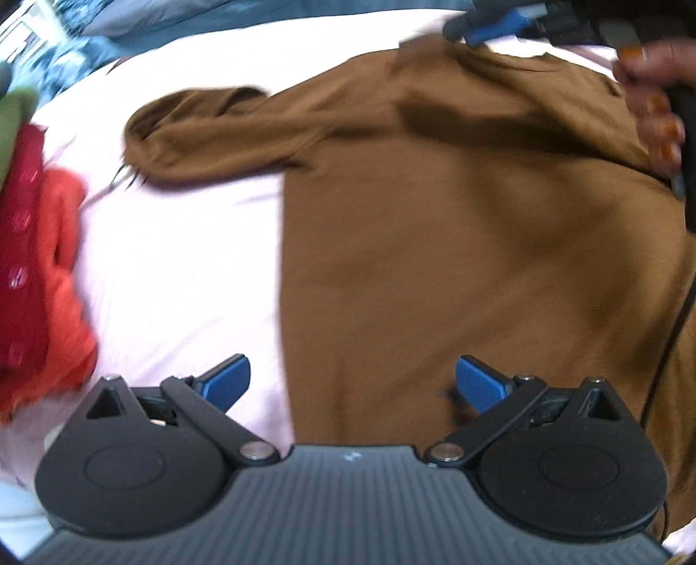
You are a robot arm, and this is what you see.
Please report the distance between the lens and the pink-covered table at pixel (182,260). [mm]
226 millimeters.
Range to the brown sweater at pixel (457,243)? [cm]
20.6 centimeters.
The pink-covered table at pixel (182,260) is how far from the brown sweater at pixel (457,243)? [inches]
8.0 inches.
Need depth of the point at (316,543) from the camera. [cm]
3.8 centimeters.
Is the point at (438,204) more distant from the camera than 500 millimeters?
No.
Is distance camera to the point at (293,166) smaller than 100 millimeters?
No.
